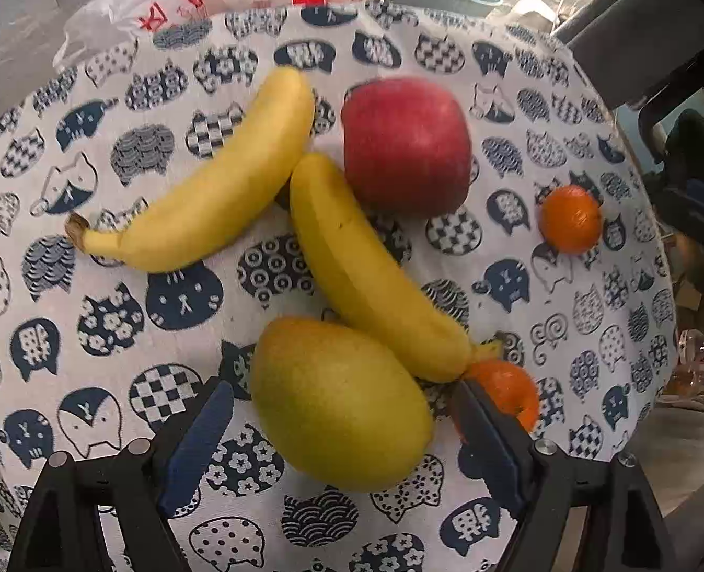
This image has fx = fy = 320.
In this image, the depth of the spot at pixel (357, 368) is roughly 10.4 cm.
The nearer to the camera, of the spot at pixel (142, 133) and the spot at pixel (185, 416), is the spot at pixel (185, 416).
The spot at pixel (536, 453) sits 6.7 cm from the camera.
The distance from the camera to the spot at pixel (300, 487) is 13.9 cm.
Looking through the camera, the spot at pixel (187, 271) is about 14.6 cm away.
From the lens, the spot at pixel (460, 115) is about 12.7 cm away.
